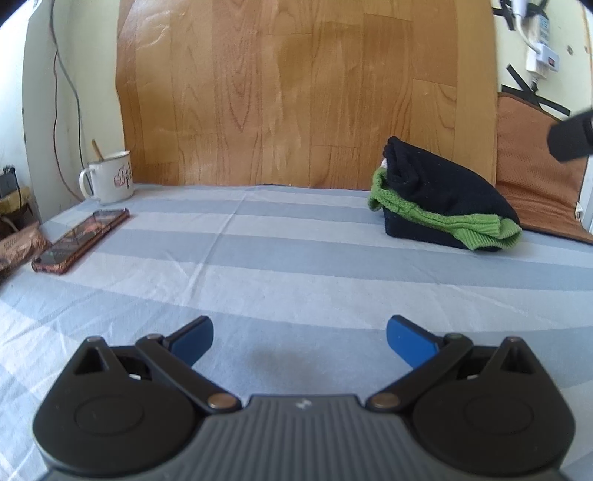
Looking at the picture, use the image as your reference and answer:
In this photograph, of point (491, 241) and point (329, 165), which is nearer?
point (491, 241)

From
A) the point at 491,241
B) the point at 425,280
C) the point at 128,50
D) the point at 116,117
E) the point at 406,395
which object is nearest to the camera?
the point at 406,395

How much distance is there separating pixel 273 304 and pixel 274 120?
0.366 meters

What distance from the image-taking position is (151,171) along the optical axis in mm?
501

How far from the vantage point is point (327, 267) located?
0.798ft

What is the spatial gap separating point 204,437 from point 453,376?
0.073 m

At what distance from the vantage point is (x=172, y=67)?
385 mm

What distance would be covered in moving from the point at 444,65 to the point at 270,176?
385 mm

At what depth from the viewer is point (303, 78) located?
399 millimetres

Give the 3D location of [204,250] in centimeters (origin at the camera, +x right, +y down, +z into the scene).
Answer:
(-9.9, -0.4, 26.4)

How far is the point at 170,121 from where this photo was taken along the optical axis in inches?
17.61

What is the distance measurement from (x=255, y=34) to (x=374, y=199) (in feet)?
1.152

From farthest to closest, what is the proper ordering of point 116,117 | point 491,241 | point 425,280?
point 116,117
point 491,241
point 425,280

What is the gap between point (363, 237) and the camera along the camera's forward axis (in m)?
0.294

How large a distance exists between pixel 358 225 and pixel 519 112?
428mm

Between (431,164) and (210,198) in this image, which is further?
(210,198)

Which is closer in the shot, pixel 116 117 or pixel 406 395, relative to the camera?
pixel 406 395

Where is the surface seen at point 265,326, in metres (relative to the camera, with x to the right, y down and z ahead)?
(-0.026, 0.048, 0.180)

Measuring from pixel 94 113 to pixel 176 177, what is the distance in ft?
0.937

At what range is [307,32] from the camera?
0.350 m

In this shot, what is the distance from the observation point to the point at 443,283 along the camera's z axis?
0.730 feet

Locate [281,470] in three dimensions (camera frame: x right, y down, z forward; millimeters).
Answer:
(-4, 39, 39)

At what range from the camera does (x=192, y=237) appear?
0.288m
